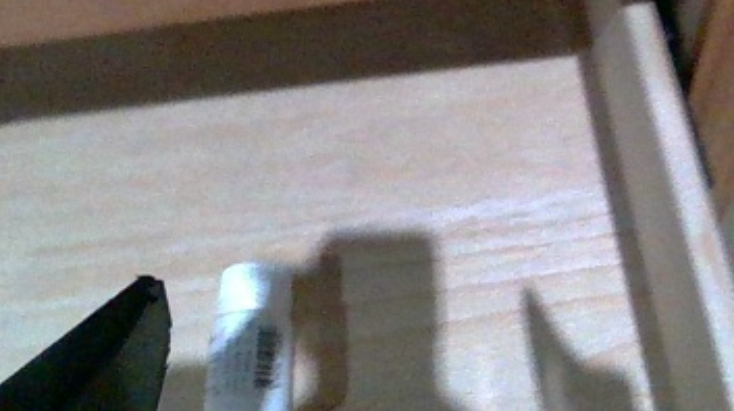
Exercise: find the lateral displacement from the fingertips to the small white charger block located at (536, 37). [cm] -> The camera can't see the small white charger block from here.
